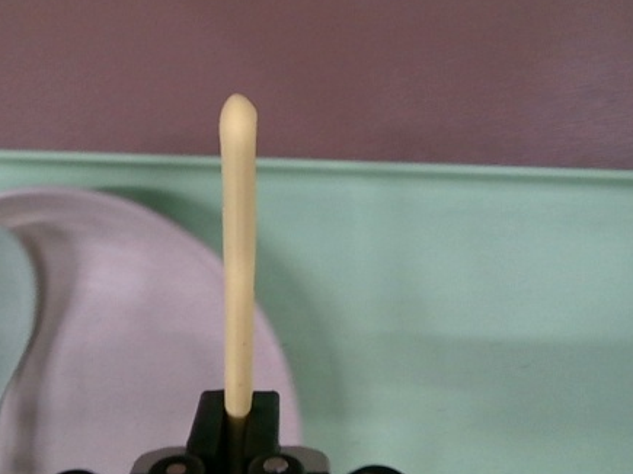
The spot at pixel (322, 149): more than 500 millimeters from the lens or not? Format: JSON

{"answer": false}

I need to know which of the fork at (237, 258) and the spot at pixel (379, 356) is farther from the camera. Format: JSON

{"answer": "spot at pixel (379, 356)"}

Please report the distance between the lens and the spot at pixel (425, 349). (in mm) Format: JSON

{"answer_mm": 230}

